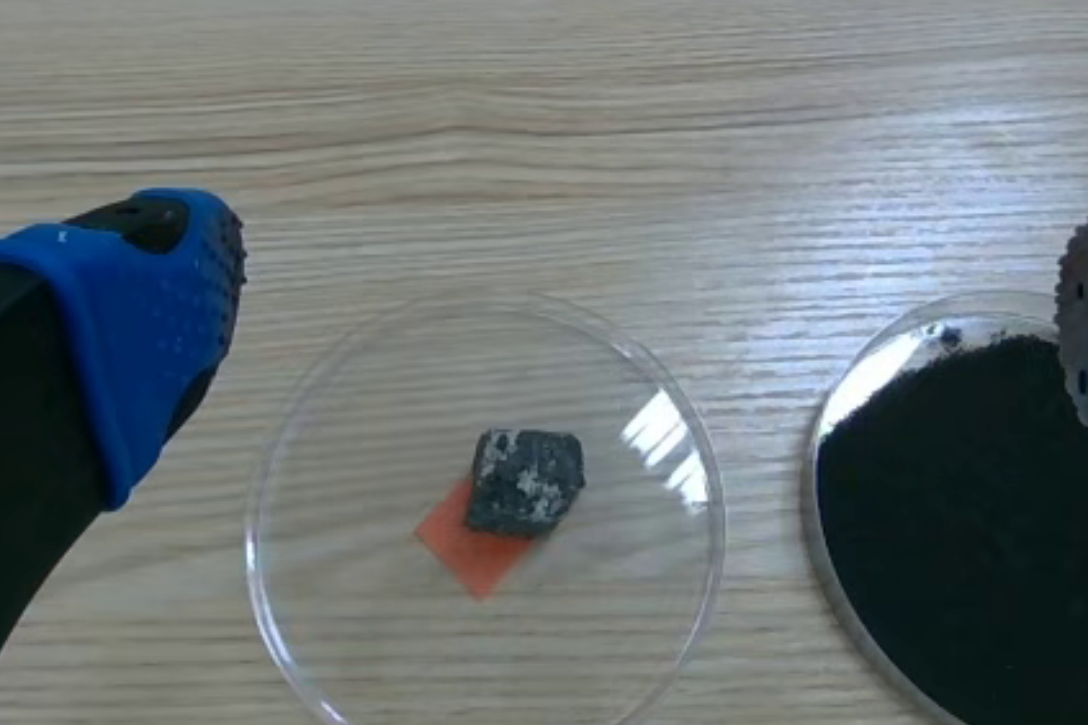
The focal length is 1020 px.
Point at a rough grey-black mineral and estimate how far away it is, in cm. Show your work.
Pixel: (523, 471)
Opposite edges: (470, 477), (580, 490)
Span in pixels = √((580 − 470)² + (490 − 477)²) = 111 px
True span ≈ 2.1 cm
Distance = focal length × true span ÷ span in pixels = 1020 × 2.1 ÷ 111 = 19.3 cm
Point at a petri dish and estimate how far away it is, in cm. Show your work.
Pixel: (513, 682)
Opposite edges: (248, 538), (724, 538)
Span in pixels = 724 − 248 = 476 px
True span ≈ 9.3 cm
Distance = focal length × true span ÷ span in pixels = 1020 × 9.3 ÷ 476 = 19.9 cm
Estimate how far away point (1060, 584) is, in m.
0.188
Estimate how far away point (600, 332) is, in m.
0.216
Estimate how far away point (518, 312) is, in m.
0.218
